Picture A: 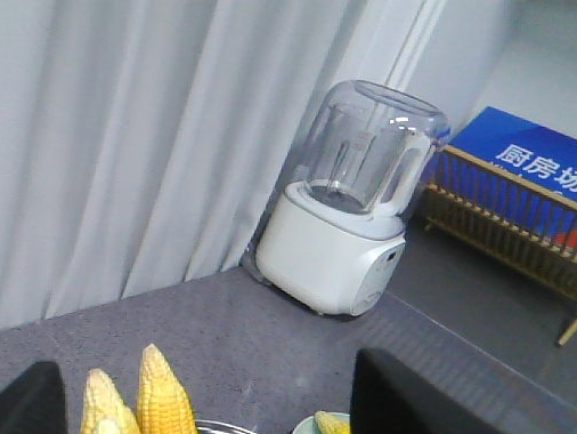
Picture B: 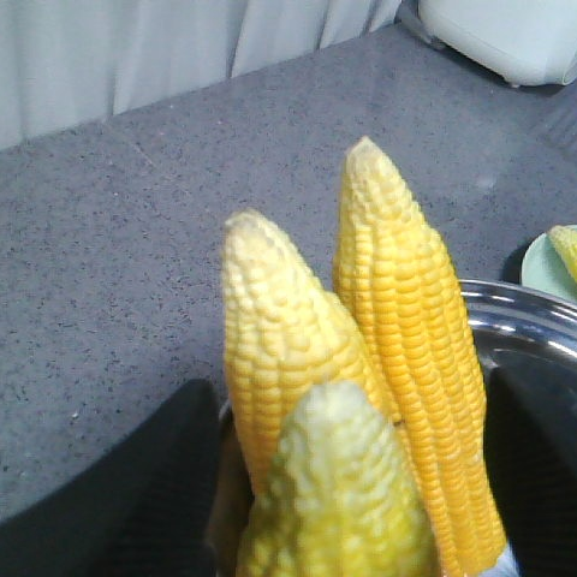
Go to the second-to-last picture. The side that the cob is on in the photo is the left.
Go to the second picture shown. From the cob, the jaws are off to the left as seen in the photo.
